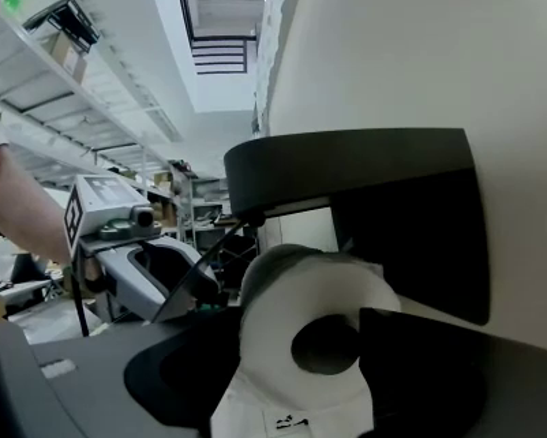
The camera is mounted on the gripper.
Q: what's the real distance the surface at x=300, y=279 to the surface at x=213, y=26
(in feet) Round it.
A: approx 15 feet
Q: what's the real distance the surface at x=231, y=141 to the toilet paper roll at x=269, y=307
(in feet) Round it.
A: approx 12 feet
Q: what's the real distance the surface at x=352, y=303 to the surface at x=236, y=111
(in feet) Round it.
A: approx 10 feet
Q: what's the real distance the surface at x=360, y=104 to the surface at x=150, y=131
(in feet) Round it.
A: approx 14 feet
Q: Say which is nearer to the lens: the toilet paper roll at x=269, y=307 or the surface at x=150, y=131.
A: Looks like the toilet paper roll at x=269, y=307.
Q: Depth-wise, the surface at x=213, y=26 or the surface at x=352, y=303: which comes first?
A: The surface at x=352, y=303 is nearer the lens.
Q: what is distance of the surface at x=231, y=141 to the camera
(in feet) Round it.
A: About 11 feet.
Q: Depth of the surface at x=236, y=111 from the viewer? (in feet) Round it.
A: Maybe 9 feet.
